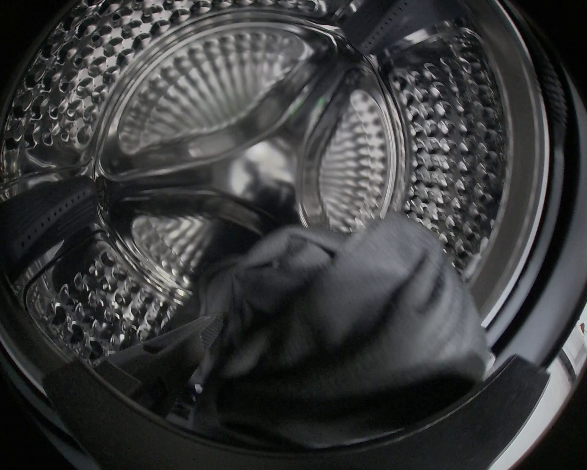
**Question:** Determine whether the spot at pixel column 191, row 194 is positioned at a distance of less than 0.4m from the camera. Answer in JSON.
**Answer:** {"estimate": true}

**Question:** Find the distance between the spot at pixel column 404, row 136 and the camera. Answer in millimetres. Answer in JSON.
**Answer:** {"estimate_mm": 215}

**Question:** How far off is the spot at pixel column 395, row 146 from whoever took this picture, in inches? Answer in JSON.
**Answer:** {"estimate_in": 9.5}

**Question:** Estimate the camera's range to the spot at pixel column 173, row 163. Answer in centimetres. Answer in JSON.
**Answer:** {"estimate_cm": 14.8}

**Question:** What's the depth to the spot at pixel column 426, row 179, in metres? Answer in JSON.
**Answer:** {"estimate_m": 0.204}

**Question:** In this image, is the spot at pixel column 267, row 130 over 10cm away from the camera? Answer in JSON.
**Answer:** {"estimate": true}

